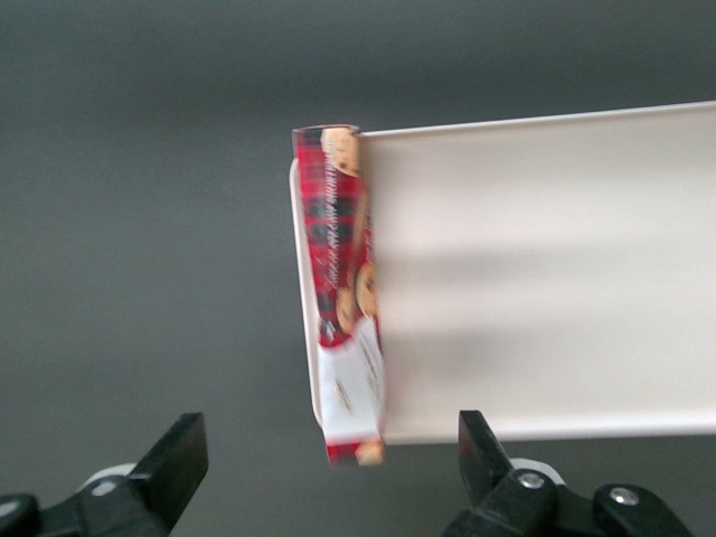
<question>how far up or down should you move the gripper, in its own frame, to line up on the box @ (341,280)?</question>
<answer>0.03 metres up.</answer>
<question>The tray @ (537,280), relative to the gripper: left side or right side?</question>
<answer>Right!</answer>
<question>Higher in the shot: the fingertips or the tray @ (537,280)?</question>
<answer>The tray @ (537,280).</answer>
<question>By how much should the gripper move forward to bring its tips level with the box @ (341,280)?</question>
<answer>About 0.13 metres.</answer>
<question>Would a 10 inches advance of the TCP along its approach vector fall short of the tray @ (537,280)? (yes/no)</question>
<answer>no</answer>
